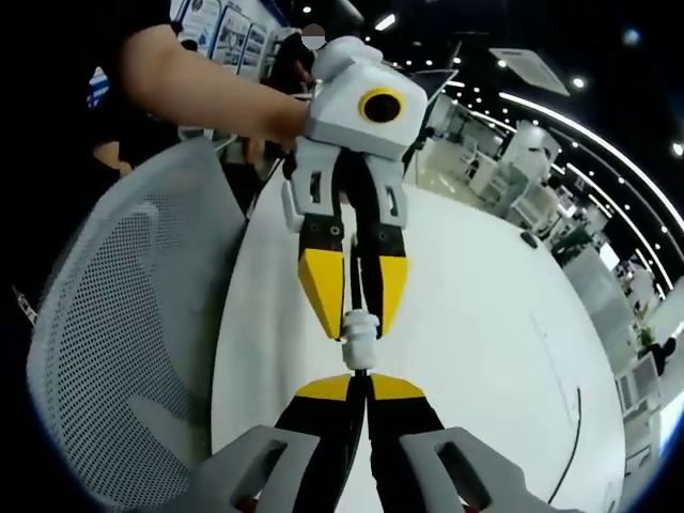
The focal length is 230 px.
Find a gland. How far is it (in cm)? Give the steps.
Location: (360, 326)
Opposite edges: (342, 338), (375, 341)
Apparent span = √((375 - 342)² + (341 - 338)²) = 33 px
Physical span ≈ 1.7 cm
Depth = focal length × physical span / apparent span = 230 × 1.7 / 33 = 11.8 cm
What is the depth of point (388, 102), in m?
0.11
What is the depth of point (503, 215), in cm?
268.5
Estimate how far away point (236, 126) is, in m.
0.19
